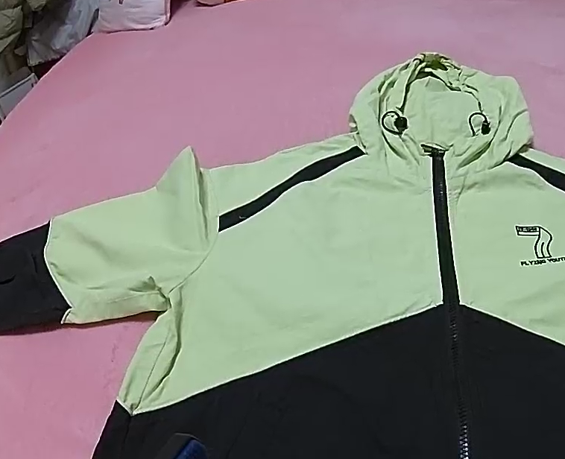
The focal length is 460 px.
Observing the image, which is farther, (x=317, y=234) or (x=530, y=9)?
(x=530, y=9)

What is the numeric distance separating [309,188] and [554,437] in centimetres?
36.7

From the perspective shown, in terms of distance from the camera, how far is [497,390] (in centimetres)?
30.1

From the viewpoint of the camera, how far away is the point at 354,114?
0.60m

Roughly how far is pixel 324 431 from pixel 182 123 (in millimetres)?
587

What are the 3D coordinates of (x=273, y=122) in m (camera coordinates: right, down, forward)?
(-0.018, -0.164, 0.692)

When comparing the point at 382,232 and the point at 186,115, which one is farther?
the point at 186,115

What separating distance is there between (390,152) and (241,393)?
0.35 metres

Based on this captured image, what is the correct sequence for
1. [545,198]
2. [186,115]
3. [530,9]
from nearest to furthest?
[545,198], [186,115], [530,9]

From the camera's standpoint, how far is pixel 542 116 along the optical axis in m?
0.60

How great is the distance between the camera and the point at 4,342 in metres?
0.47

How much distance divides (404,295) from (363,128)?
267mm

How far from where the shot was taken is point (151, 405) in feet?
1.15

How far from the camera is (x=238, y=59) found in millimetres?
921

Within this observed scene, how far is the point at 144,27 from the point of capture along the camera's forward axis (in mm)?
1312

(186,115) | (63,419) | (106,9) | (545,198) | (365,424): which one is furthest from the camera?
(106,9)

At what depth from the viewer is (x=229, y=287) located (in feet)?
1.40

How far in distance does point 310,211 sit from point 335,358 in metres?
0.19

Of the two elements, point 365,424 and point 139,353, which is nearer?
point 365,424

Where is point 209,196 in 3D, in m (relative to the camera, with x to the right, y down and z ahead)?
(-0.088, -0.041, 0.549)

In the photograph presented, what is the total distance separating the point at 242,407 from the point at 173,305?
0.12m

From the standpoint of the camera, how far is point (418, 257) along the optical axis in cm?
43.1

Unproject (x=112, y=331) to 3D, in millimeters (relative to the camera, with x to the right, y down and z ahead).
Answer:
(-178, 95, 438)
